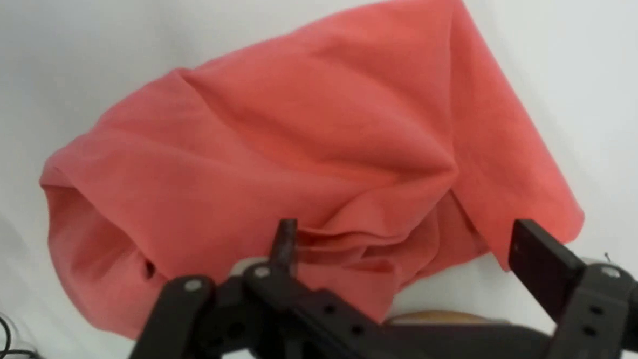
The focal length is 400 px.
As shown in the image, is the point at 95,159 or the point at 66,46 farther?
the point at 66,46

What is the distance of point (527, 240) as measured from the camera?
0.470 feet

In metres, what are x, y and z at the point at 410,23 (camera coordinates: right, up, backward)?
(0.043, 0.074, -0.188)

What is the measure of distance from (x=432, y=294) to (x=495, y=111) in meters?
0.15

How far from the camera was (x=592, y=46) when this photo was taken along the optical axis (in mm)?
207

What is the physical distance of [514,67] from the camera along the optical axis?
0.22m

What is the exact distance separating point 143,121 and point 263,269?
100mm

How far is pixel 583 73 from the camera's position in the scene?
8.43 inches

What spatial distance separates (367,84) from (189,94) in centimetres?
8.2

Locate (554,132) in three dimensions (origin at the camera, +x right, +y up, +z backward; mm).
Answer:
(139, 28, -232)

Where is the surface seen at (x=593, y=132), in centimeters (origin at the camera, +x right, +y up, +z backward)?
(16.0, 2.7, -22.8)

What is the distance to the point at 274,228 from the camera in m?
0.17

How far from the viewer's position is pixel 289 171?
0.18 m

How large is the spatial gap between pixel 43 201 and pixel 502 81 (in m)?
0.35

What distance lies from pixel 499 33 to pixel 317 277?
0.16m

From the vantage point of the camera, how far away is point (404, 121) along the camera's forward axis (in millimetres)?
184

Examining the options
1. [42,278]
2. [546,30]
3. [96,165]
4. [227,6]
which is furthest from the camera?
[42,278]

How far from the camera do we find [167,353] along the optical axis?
8.5 cm

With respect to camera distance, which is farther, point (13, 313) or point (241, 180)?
point (13, 313)

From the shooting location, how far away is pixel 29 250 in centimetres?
35.3

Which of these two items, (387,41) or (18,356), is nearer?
(387,41)

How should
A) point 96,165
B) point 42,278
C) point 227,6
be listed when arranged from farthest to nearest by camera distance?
point 42,278
point 227,6
point 96,165

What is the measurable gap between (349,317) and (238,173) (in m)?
0.10
